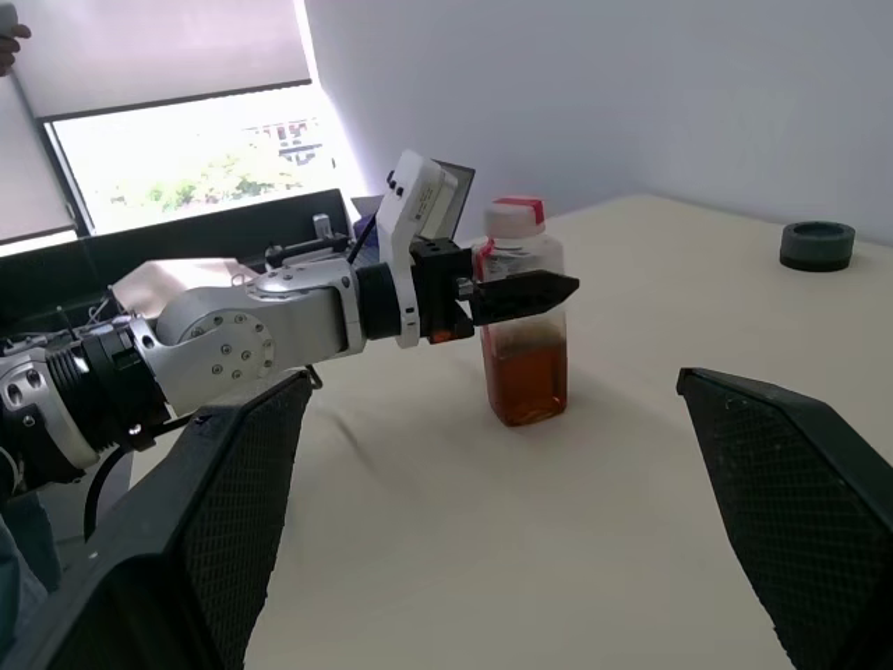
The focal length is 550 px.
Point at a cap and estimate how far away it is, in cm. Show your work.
Position in the image: (512, 217)
Endpoints: (486, 218), (543, 218)
Size in the image = 543 - 486 = 57 px
Physical size ≈ 3.7 cm
Distance = focal length × physical size / size in the image = 550 × 3.7 / 57 = 35.7 cm
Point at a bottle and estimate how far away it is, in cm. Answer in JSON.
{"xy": [525, 349], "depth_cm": 38.0}
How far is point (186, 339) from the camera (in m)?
0.289
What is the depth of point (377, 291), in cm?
33.8
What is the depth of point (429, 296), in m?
0.345
